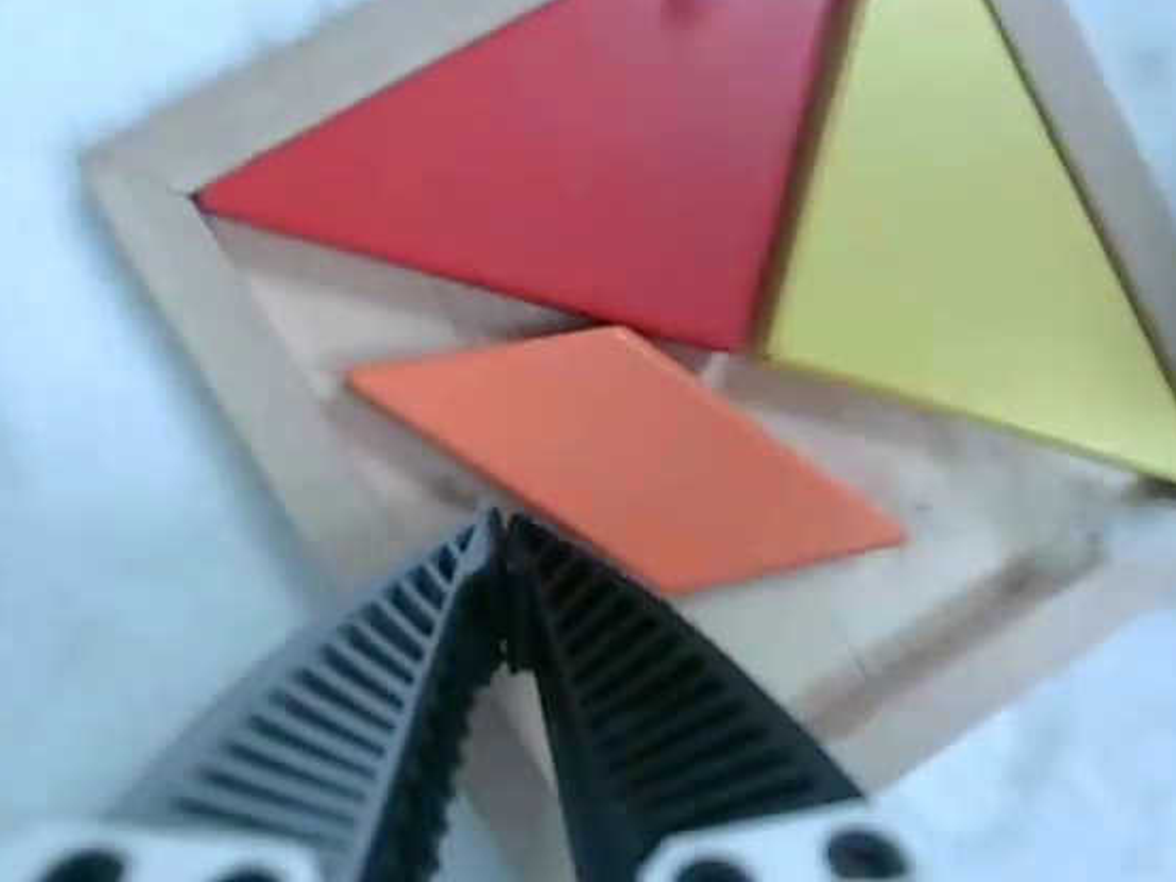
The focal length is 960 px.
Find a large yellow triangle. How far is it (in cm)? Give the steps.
Pixel: (953, 284)
Opposite edges: (777, 306), (1063, 169)
Apparent size = √((1063 − 777)² + (306 − 169)²) = 317 px
Actual size ≈ 4.4 cm
Distance from the camera = focal length × actual size ÷ apparent size = 960 × 4.4 ÷ 317 = 13.3 cm
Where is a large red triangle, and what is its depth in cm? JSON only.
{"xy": [589, 162], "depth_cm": 11.9}
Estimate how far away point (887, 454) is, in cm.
13.1
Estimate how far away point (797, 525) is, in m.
0.125
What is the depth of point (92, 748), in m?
0.119
